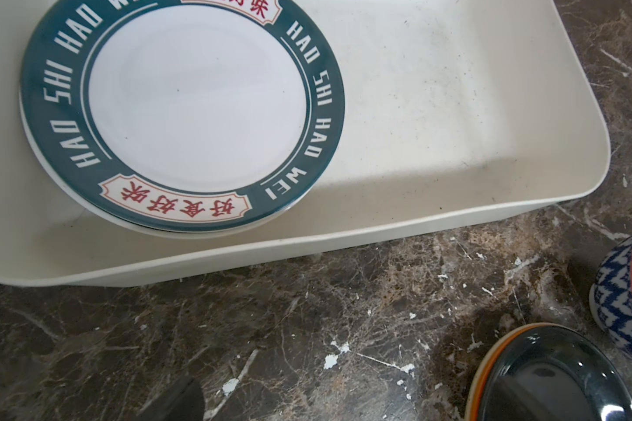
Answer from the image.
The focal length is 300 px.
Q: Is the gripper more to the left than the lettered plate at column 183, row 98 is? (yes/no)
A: No
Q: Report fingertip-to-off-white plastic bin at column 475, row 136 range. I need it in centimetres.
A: 25.2 centimeters
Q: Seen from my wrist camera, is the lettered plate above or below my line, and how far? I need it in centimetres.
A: Up: 7.2 centimeters
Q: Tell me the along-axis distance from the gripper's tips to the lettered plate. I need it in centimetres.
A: 14.6 centimeters
